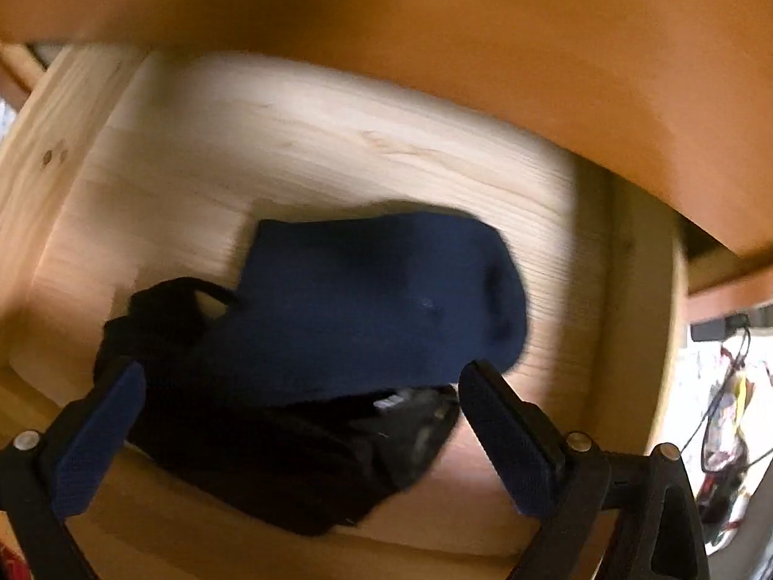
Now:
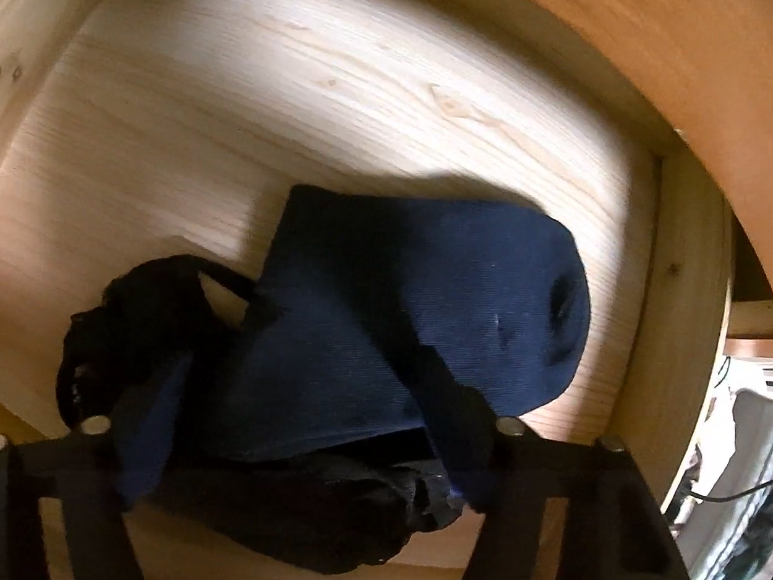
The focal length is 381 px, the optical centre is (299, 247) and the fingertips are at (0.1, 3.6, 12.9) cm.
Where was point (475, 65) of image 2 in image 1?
[406, 109]
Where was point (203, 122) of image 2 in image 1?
[194, 183]
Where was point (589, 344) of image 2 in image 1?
[541, 327]
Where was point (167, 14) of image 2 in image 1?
[165, 108]
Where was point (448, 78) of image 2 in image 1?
[382, 125]
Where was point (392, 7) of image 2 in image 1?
[335, 82]
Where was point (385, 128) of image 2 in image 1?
[331, 172]
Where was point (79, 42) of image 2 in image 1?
[105, 132]
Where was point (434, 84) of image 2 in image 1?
[368, 131]
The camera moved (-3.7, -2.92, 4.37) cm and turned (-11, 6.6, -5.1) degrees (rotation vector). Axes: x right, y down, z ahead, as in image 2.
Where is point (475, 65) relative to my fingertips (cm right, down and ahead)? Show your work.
Same point in image 1: (406, 109)
Lens distortion: too large to triangulate
Estimated depth ≈ 15.2 cm
Right of the camera ≈ 8.4 cm
Down from the camera ≈ -8.7 cm
From the fingertips = (right, down, depth) − fingertips = (8.4, -8.7, 15.2) − (0.1, 3.6, 12.9) = (8.3, -12.3, 2.3) cm
Would the fingertips close on that exact spot? no
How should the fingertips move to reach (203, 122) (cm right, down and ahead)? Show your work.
Same point in image 1: (194, 183)
Lens distortion: small
Without the rotation = (194, 183) rotated by (11, -6.6, 5.1) degrees = (148, 88)
Disparity in x = 148 − 203 = -55 px
Pixels from centre = 148 − 299 = -151 px
Depth = (focal length × move right − pixels from centre × move ahead) ÷ disparity = (381 × (-3.7) − (-151) × 4.37) ÷ (-55) = (-1409.7 − (-659.87)) ÷ (-55) = -749.83 ÷ (-55) = 13.6 cm
Right of the camera ≈ -3.7 cm
Down from the camera ≈ -4.8 cm
From the fingertips = (right, down, depth) − fingertips = (-3.7, -4.8, 13.6) − (0.1, 3.6, 12.9) = (-3.8, -8.4, 0.7) cm
Would the fingertips close on that exact spot? no
